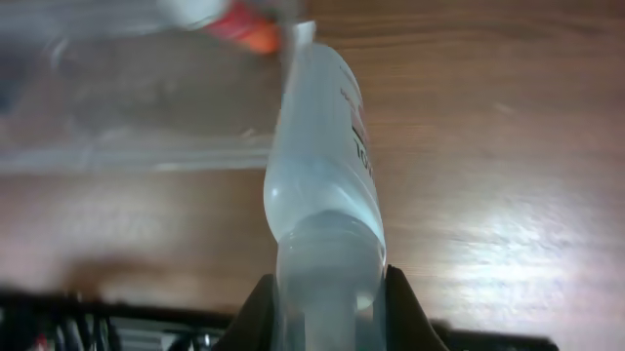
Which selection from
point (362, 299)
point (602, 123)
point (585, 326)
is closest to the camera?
point (362, 299)

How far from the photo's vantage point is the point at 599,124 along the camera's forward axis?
0.282 meters

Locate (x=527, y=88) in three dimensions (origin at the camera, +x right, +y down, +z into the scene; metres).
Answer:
(0.198, -0.078, 0.284)

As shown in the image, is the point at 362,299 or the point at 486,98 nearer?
the point at 362,299

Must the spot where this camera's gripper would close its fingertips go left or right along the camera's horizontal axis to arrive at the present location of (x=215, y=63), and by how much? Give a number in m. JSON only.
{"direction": "left", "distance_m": 0.098}

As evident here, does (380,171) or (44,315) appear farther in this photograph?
(44,315)

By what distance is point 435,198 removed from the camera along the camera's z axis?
12.88 inches

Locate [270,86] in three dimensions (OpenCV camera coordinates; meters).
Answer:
(-0.040, -0.090, 0.324)

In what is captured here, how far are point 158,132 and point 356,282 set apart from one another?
0.345 m

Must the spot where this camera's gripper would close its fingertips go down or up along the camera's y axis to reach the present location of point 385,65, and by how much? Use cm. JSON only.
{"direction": "up", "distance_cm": 13.8}

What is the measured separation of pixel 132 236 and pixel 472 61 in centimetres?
43.8

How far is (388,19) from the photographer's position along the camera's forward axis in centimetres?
28.8

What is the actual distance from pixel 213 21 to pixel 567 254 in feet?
1.271

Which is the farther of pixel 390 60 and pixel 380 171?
pixel 380 171

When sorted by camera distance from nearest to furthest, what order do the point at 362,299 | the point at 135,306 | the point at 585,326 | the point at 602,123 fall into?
the point at 362,299 < the point at 602,123 < the point at 585,326 < the point at 135,306

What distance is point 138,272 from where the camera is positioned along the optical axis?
425 mm

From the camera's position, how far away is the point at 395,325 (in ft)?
0.205

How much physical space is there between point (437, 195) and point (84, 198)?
42.9 centimetres

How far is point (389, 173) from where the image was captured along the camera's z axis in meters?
0.328

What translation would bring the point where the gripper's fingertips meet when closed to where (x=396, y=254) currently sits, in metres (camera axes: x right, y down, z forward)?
(0.097, 0.055, 0.257)

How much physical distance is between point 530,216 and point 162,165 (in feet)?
1.321

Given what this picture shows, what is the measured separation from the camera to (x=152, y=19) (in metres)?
0.325

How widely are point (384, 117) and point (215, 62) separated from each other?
0.597 feet

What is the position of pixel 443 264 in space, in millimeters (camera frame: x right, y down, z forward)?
(147, 99, 346)

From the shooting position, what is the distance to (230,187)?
365 mm

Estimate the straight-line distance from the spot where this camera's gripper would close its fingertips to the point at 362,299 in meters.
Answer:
0.026

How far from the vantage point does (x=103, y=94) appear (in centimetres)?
35.9
